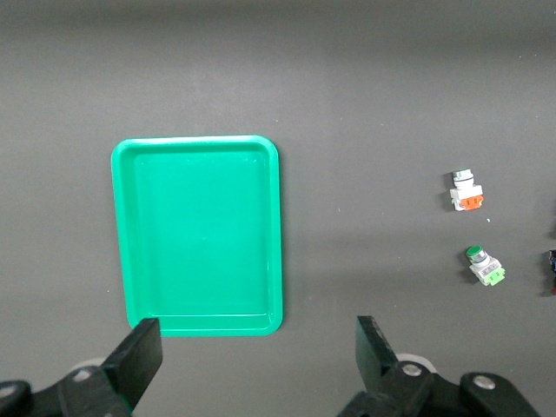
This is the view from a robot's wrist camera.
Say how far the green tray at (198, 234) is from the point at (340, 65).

14.0 inches

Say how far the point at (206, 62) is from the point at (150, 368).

19.3 inches

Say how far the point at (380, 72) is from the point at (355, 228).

9.8 inches

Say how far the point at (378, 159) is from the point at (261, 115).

7.9 inches

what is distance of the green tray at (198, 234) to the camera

22.4 inches

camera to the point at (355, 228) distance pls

22.1 inches

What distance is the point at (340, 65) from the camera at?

20.5 inches

